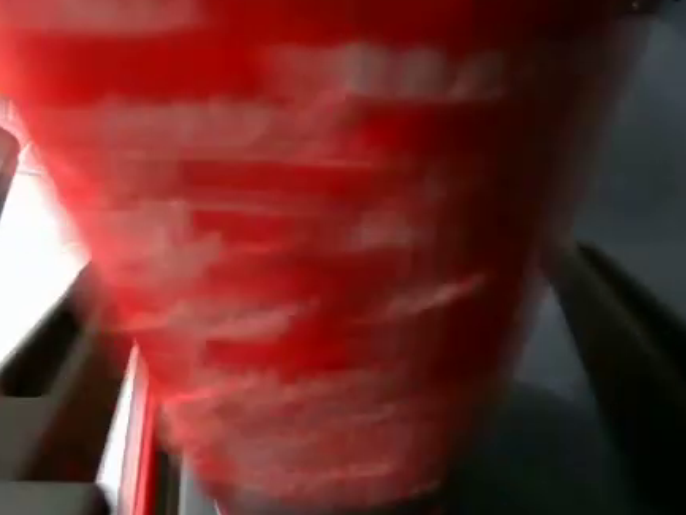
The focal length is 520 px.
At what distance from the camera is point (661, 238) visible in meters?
0.228

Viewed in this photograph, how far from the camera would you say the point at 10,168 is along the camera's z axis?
431mm

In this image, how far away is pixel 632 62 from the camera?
0.325 m

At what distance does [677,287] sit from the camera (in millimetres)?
211

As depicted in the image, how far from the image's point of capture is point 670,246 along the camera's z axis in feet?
0.736

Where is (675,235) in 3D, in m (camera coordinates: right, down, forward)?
(0.143, -0.010, 0.229)

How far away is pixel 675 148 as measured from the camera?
0.269m

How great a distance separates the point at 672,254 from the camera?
222 millimetres

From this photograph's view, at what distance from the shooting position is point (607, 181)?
255mm

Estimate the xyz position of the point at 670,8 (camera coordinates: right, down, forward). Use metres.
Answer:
(0.205, -0.156, 0.333)

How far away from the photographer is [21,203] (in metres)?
0.435

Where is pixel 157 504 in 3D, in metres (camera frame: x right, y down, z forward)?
(-0.054, 0.072, 0.148)
